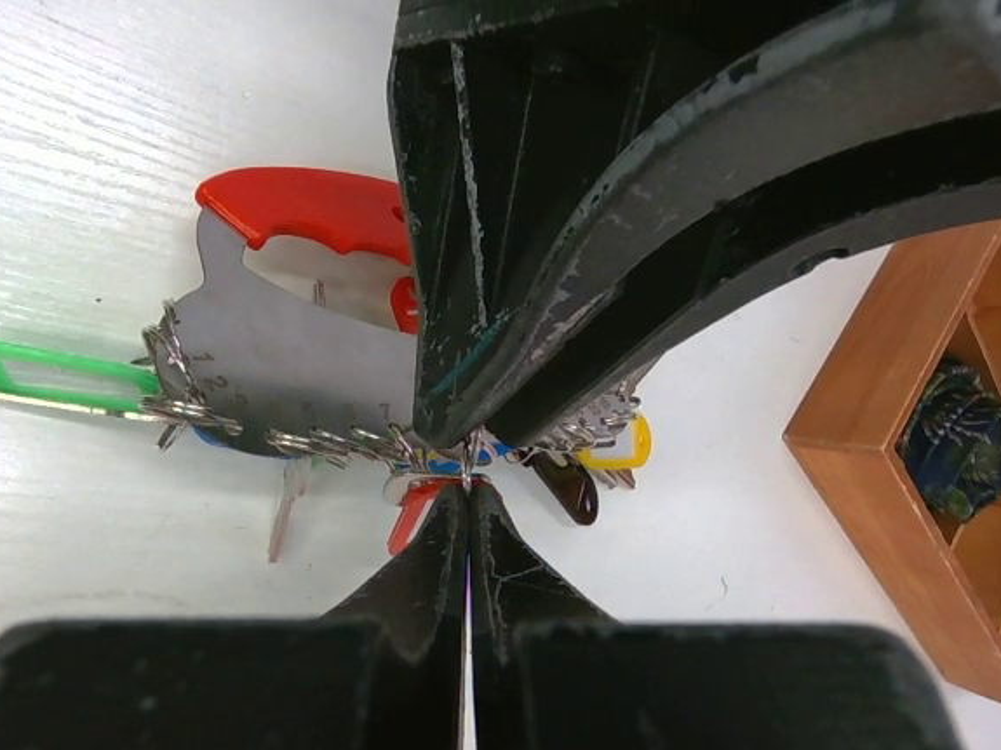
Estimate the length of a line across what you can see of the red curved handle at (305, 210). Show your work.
Actual size ≈ 1.7 cm
Endpoints: (303, 238), (310, 168)
Apparent size = √((310 - 303)² + (238 - 168)²) = 70 px
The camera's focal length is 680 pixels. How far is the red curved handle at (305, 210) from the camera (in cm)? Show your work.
Depth = focal length × actual size / apparent size = 680 × 1.7 / 70 = 16.5 cm
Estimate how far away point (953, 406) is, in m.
0.303
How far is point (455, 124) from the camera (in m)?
0.122
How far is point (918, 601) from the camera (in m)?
0.375
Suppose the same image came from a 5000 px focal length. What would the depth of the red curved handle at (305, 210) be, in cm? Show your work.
Depth = focal length × actual size / apparent size = 5000 × 1.7 / 70 = 121.4 cm
